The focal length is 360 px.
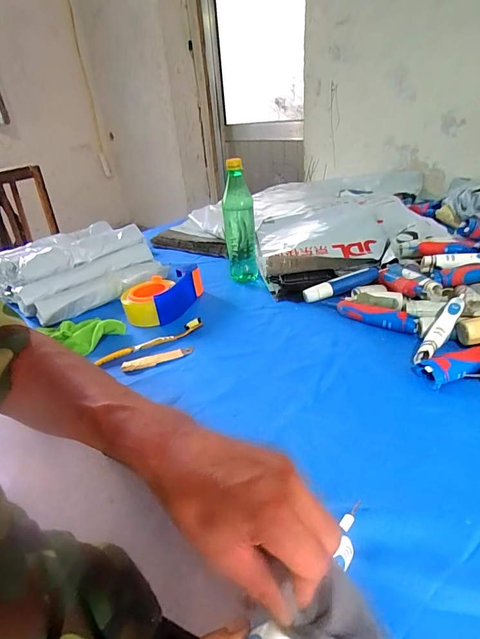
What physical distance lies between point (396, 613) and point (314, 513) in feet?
0.370

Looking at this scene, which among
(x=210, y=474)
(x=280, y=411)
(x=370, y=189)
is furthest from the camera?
(x=370, y=189)

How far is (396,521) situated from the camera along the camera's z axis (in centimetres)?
30.9

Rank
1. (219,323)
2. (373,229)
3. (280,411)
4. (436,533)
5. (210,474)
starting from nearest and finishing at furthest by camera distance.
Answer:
1. (210,474)
2. (436,533)
3. (280,411)
4. (219,323)
5. (373,229)

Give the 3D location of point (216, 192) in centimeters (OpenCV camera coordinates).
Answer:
(-14.8, -79.9, 226.2)

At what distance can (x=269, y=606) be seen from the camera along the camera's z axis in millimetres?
228

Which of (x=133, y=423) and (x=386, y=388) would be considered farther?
(x=386, y=388)

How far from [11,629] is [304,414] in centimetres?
31.5

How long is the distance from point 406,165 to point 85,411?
131.6 cm

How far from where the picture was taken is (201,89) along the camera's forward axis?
6.705 feet

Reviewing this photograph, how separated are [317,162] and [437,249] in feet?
3.226

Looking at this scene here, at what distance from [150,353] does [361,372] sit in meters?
0.315

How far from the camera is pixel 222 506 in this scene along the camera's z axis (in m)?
0.218

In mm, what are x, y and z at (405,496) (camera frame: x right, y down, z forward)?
(151, 161, 327)

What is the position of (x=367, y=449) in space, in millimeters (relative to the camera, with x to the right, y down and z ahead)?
(134, 137, 378)

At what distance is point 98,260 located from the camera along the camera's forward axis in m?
0.748

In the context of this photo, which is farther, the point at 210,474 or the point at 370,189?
the point at 370,189

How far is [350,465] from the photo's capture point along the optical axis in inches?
14.29

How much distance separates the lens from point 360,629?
22.5 cm

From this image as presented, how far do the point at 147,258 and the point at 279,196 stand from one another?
0.752m

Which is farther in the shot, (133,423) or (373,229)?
(373,229)

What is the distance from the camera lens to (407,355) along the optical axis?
0.498 m

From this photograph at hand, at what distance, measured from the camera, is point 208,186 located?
223.0 cm
